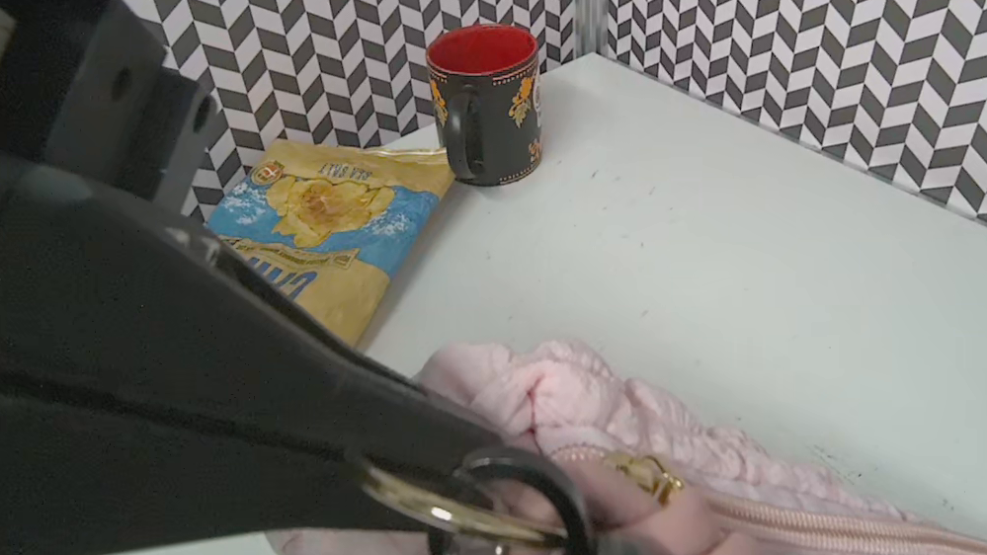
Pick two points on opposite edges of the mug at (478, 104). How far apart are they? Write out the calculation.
Physical size ~ 9.1 cm
Edges: (434, 105), (539, 104)
Size in pixels = sqrt((539 - 434)**2 + (105 - 104)**2) = 105 px
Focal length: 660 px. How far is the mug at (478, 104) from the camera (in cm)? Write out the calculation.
Distance = focal length * physical size / size in pixels = 660 * 9.1 / 105 = 57.2 cm
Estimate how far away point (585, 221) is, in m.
0.566
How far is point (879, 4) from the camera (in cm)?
54.1
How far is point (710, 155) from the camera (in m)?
0.636
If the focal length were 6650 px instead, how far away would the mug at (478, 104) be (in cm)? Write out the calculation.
Distance = focal length * physical size / size in pixels = 6650 * 9.1 / 105 = 576.3 cm
